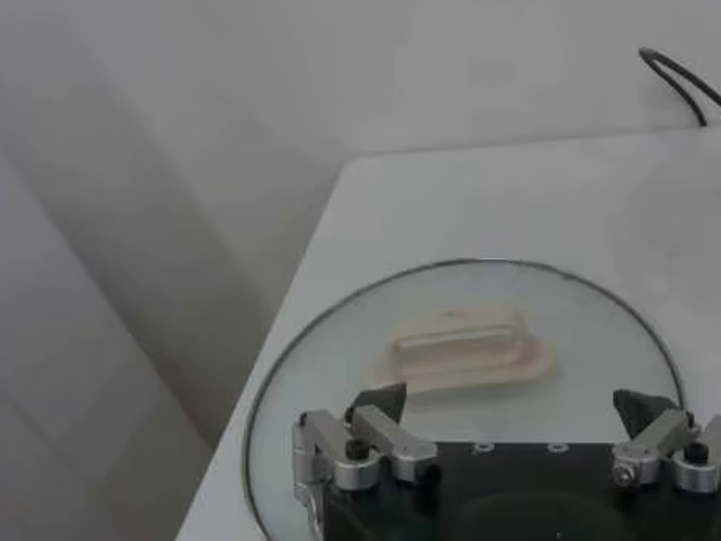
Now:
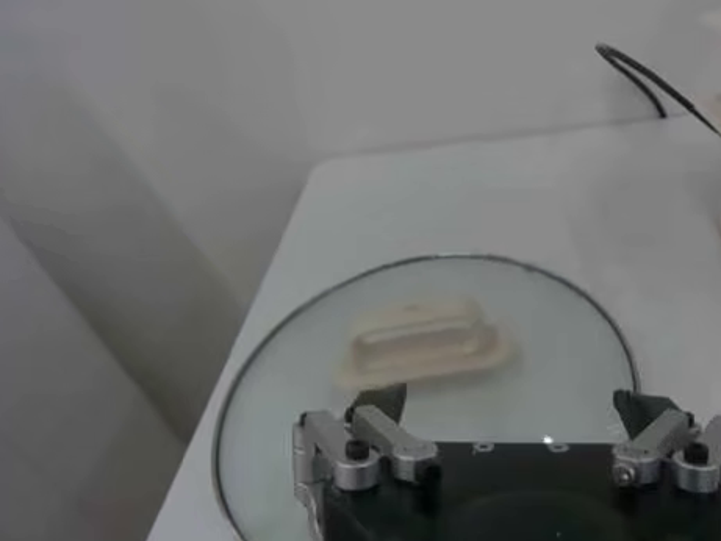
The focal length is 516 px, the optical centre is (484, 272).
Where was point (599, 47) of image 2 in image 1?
[644, 52]
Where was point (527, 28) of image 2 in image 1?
[569, 32]
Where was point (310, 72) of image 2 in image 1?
[347, 71]
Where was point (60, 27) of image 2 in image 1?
[106, 21]
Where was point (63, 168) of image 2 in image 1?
[101, 159]
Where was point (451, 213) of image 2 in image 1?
[486, 217]
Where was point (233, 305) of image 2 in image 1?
[260, 302]
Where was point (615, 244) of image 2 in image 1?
[656, 255]
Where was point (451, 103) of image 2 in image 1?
[487, 106]
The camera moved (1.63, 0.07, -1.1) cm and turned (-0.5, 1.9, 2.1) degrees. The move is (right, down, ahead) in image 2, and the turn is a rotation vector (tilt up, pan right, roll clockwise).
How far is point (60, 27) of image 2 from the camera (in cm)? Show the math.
Match in image 1: (106, 21)
Lens distortion: small
With the camera's turn undone = (106, 21) rotated by (0.5, -1.9, -2.1) degrees = (68, 24)
Disparity in x = 68 - 60 = 8 px, too small to triangulate
Depth ≈ 53.1 cm
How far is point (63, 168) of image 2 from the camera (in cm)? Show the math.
Match in image 1: (101, 159)
Lens distortion: small
With the camera's turn undone = (101, 159) rotated by (0.5, -1.9, -2.1) degrees = (69, 166)
Disparity in x = 69 - 63 = 6 px, too small to triangulate
Depth ≈ 61.4 cm
